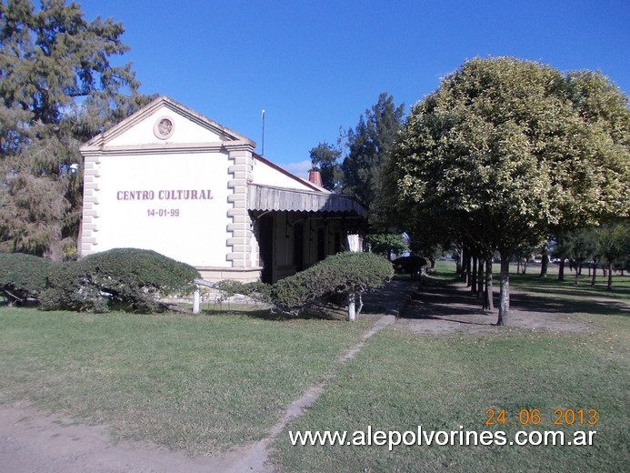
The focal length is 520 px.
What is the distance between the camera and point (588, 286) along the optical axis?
121 ft

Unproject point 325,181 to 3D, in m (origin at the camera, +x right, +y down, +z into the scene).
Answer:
(1.03, -5.65, 53.81)

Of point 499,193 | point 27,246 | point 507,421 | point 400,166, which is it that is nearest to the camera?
point 507,421

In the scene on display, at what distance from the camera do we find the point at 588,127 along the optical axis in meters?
10.4

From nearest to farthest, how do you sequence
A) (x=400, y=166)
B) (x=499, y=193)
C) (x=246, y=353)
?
(x=246, y=353)
(x=499, y=193)
(x=400, y=166)

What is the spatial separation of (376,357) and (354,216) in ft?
37.4

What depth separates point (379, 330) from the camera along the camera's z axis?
428 inches

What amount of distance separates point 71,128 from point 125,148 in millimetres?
10733

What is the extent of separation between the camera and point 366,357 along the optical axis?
8.09 metres

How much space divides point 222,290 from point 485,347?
629cm

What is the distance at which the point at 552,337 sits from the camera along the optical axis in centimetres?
1031

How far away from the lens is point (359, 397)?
5.95m

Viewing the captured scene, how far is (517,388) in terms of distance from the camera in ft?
20.7

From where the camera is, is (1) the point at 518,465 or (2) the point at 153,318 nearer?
(1) the point at 518,465

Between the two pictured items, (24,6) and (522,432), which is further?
(24,6)

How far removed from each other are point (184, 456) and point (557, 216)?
29.2 feet

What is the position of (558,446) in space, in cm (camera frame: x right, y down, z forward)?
(213, 183, 457)

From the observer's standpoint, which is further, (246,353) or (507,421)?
(246,353)

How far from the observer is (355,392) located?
20.1 ft

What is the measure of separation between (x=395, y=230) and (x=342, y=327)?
22.5 feet

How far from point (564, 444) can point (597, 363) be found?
3.83 meters

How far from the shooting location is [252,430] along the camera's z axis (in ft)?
16.3

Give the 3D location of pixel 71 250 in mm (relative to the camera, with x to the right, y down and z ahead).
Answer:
(-12252, 709, 26344)
